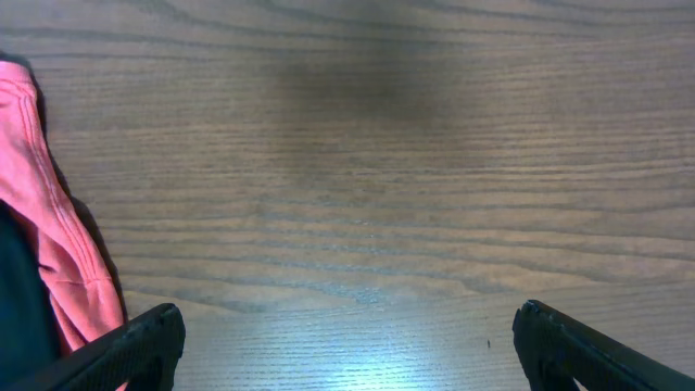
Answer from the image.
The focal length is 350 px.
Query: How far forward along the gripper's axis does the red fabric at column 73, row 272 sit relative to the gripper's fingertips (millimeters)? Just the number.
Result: 123
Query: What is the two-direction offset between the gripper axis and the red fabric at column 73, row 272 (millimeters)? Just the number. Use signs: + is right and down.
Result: -192, 81
